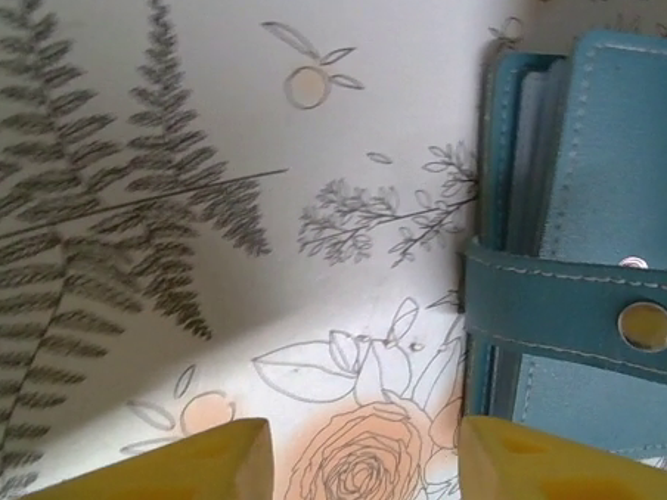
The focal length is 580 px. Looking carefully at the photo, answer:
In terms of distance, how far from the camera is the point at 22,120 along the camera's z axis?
0.291 ft

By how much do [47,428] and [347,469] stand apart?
0.216 ft

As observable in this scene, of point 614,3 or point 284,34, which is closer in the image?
point 284,34

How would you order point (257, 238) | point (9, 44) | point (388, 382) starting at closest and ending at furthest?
point (9, 44)
point (257, 238)
point (388, 382)

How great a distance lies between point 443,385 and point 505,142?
6.1 centimetres

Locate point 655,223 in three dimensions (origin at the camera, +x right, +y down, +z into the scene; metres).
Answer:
(0.075, -0.006, 0.129)

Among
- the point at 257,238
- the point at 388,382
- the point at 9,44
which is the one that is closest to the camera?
the point at 9,44

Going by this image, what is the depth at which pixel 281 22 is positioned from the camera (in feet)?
0.34

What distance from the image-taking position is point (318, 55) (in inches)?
4.21

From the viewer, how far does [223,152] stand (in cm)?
10.4

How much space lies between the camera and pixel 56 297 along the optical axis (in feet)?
0.32

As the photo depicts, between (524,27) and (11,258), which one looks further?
(524,27)

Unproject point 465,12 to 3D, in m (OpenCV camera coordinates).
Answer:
(0.028, -0.050, 0.119)

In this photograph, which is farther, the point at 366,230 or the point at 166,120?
the point at 366,230

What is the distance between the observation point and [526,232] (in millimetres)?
128

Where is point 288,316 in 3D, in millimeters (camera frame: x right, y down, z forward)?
(-9, 13, 118)

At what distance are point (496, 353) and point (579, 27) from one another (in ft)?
0.27

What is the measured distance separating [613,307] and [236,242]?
7.4cm

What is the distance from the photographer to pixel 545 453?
0.246ft

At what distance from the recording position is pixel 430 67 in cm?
11.9

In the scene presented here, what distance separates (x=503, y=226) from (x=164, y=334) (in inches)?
3.02

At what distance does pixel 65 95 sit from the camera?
0.09 m

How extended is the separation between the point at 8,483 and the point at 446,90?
11.1 cm
